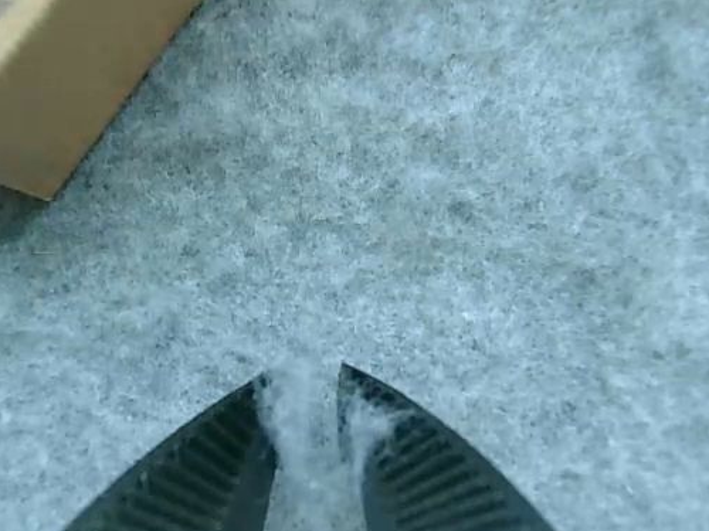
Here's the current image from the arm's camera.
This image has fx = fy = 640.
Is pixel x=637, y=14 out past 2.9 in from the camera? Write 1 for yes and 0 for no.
1
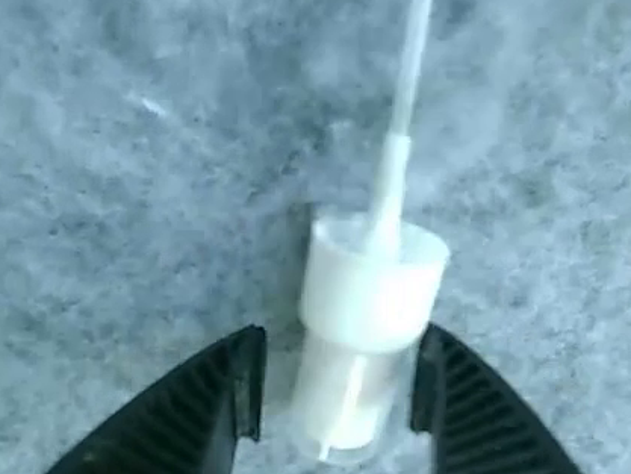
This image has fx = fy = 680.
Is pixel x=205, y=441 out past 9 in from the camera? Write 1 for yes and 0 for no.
0
